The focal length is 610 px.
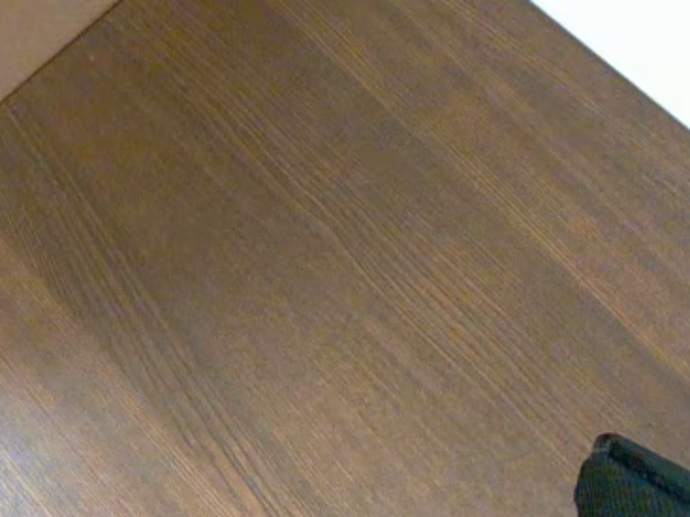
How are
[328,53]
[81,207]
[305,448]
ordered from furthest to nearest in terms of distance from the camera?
[328,53]
[81,207]
[305,448]

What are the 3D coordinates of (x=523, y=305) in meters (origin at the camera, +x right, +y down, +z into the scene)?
(0.125, 0.033, 0.443)

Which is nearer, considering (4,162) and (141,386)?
(141,386)

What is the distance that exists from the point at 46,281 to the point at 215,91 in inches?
7.61

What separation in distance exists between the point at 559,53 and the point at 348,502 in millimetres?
369

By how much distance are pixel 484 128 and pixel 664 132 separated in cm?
13.4

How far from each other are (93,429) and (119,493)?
47mm

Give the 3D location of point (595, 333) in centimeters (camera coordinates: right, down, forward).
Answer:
(17.3, 5.2, 44.0)

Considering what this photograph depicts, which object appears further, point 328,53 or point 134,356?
point 328,53

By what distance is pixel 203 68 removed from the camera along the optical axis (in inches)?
18.67

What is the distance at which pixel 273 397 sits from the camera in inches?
16.65

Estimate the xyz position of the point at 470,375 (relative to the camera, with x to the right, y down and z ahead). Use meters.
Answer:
(0.086, 0.080, 0.431)

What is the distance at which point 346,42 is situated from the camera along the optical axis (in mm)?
482

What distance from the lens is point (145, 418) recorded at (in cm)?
41.7

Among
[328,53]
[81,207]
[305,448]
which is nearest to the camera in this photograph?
[305,448]

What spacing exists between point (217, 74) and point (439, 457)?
329 mm

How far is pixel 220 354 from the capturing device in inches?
16.84

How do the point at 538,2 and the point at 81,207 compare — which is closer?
the point at 81,207

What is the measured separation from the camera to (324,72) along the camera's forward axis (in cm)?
47.6

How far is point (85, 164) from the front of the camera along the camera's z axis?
454 millimetres

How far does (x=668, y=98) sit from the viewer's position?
1.551 ft

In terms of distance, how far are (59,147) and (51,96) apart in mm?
45

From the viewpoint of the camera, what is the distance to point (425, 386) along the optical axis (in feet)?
1.405
